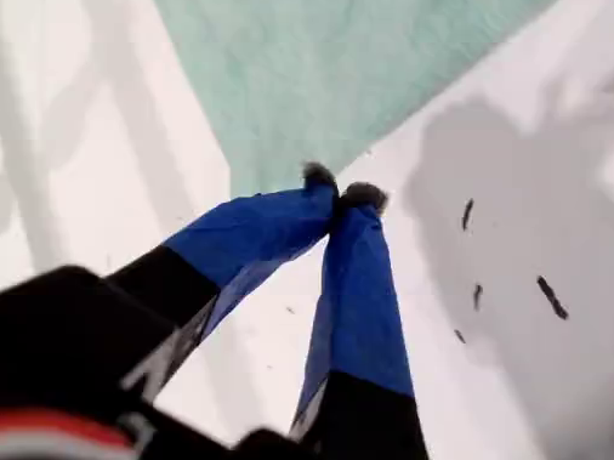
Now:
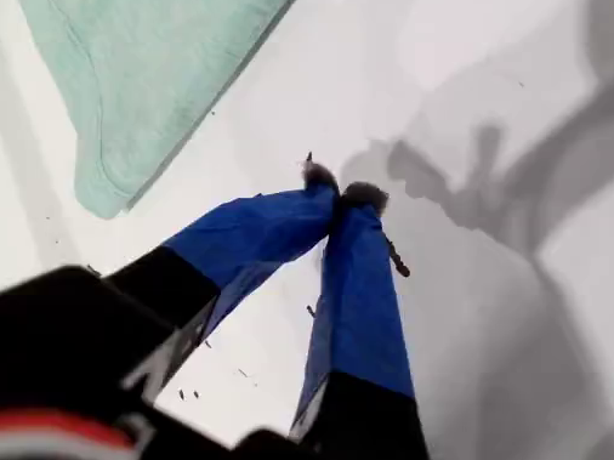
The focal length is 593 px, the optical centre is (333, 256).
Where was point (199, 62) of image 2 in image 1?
[368, 113]
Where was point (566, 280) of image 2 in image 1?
out of view
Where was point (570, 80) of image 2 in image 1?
out of view
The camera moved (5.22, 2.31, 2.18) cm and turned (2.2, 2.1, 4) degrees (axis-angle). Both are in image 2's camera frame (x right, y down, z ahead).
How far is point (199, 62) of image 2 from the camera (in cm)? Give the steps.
In image 1: (368, 113)
Lens distortion: small
Without the rotation = (368, 113) rotated by (-2.2, -2.1, -4) degrees = (337, 136)
Disparity in x = 337 − 199 = 138 px
Pixels from centre = 337 − 333 = 4 px
Depth = (focal length × move right − pixels from centre × move ahead) ÷ disparity = (593 × 5.22 − 4 × 2.18) ÷ 138 = (3095.46 − 8.72) ÷ 138 = 3086.74 ÷ 138 = 22.4 cm
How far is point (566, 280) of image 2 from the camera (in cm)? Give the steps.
In image 1: out of view, so can't triangulate
Estimated depth ≈ 16.6 cm
